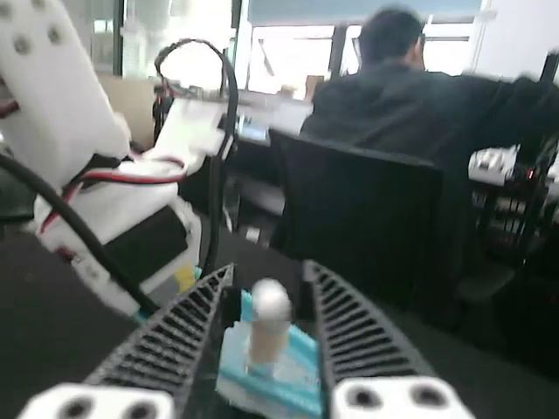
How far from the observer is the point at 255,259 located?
0.601 m

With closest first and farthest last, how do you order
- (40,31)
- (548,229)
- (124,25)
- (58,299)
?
(40,31) < (58,299) < (548,229) < (124,25)

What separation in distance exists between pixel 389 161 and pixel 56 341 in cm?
54.2

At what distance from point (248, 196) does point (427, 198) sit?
1973 mm

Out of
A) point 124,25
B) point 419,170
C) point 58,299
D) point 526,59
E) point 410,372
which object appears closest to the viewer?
point 410,372

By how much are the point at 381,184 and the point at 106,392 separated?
2.179 feet

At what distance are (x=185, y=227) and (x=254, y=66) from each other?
11.335ft

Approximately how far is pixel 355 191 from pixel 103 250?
2.079 feet

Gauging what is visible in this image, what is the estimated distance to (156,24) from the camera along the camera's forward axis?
3.177m

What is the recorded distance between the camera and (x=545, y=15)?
2000mm

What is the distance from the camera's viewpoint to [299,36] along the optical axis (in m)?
3.073

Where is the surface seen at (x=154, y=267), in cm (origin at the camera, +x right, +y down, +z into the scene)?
(-4.9, 2.6, 16.3)

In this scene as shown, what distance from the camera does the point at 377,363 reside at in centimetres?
8.4

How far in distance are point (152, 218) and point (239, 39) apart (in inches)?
138.25

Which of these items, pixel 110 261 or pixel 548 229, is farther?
pixel 548 229

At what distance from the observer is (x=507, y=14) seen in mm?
2128

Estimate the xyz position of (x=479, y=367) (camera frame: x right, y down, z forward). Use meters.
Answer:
(0.214, 0.171, 0.414)

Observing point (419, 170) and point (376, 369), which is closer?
point (376, 369)

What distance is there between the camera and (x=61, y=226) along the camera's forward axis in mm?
143

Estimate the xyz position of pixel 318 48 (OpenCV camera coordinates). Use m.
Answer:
(0.329, -1.170, 2.990)

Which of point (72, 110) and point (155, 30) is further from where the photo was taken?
point (155, 30)

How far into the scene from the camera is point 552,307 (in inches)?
46.71

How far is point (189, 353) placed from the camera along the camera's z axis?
8.8cm
